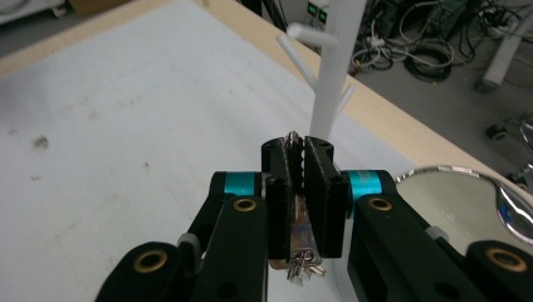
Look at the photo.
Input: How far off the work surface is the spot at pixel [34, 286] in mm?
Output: Roughly 0 millimeters.
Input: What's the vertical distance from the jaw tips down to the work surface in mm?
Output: Roughly 196 millimeters.
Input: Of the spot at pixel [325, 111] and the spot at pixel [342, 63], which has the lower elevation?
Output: The spot at pixel [325, 111].
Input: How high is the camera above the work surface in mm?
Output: Roughly 296 millimeters.
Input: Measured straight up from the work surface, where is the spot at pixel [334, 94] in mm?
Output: Roughly 143 millimeters.
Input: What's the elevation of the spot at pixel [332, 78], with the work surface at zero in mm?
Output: Roughly 160 millimeters.
